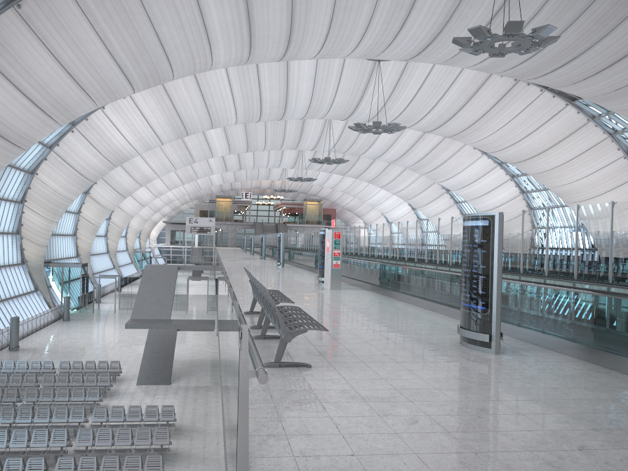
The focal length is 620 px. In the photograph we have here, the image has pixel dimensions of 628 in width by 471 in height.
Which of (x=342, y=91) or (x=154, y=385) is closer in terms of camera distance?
(x=154, y=385)

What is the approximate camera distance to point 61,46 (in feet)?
85.4

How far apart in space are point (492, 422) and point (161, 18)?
2560cm

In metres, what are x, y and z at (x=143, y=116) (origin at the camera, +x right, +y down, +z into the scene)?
(-12.15, -8.49, 44.24)

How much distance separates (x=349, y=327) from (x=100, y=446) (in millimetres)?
11195

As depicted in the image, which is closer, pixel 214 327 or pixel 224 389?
pixel 224 389

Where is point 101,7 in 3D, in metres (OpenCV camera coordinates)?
(-8.63, -9.25, 25.22)

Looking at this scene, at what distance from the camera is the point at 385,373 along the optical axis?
22.5 feet

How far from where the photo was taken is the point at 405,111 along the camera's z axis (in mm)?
49814

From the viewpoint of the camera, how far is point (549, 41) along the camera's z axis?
2382cm

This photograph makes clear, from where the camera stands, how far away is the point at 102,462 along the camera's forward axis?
15414mm

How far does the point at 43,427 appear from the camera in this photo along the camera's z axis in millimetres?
19159

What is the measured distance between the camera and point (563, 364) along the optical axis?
25.2 ft

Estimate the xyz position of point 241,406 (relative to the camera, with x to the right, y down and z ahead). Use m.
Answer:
(-0.30, 0.70, 2.53)

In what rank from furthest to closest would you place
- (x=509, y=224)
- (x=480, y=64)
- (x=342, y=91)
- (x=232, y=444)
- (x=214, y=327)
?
1. (x=342, y=91)
2. (x=480, y=64)
3. (x=214, y=327)
4. (x=509, y=224)
5. (x=232, y=444)

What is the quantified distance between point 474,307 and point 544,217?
447 cm

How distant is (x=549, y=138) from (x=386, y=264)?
122 feet

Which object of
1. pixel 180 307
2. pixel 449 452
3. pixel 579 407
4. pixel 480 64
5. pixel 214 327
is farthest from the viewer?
pixel 180 307

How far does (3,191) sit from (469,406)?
133 feet

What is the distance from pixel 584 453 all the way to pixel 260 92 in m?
43.4

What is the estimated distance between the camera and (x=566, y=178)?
174 feet

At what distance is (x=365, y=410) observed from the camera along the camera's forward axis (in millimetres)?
5265
